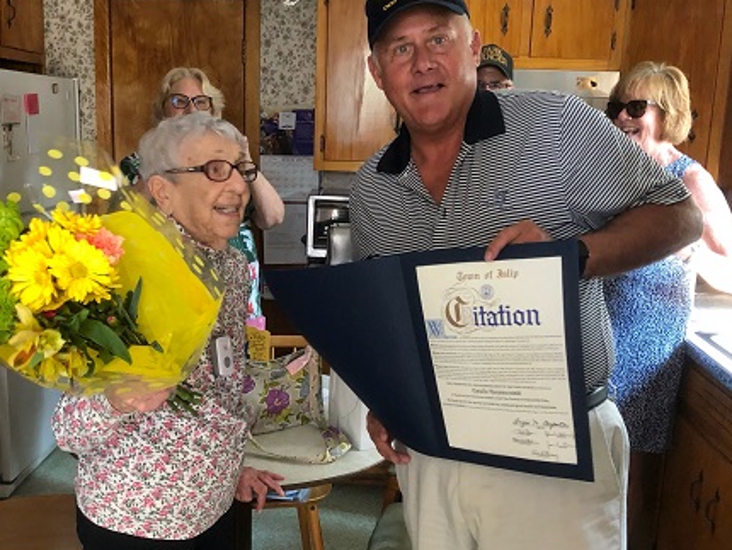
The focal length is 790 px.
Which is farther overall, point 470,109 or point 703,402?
point 703,402

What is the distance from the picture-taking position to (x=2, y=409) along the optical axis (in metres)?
3.16

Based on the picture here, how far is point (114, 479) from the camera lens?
1.32 meters

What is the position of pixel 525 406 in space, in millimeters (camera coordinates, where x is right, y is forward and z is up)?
(243, 1226, -201)

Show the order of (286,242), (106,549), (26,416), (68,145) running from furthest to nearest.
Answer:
1. (286,242)
2. (26,416)
3. (106,549)
4. (68,145)

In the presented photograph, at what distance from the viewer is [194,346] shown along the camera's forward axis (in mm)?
1093

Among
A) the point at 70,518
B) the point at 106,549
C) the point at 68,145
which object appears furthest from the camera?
the point at 70,518

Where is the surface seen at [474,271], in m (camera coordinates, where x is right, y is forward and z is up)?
(0.16, 1.16, 0.00)

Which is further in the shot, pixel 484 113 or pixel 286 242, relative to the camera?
pixel 286 242

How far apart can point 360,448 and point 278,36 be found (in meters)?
2.55

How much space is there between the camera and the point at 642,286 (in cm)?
240

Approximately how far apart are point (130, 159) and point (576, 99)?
5.40ft

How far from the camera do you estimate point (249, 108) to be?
398cm

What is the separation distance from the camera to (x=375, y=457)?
197cm

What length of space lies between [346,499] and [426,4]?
239 centimetres

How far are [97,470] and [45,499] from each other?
3.81ft

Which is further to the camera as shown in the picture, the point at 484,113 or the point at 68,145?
the point at 484,113

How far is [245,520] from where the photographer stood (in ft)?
7.27

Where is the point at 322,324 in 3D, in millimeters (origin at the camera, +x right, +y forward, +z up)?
(-74, 1336, -83)

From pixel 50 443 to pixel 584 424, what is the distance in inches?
122

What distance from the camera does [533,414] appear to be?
123 centimetres

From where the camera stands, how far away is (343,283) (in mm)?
1233

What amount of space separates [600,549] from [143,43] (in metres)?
3.44
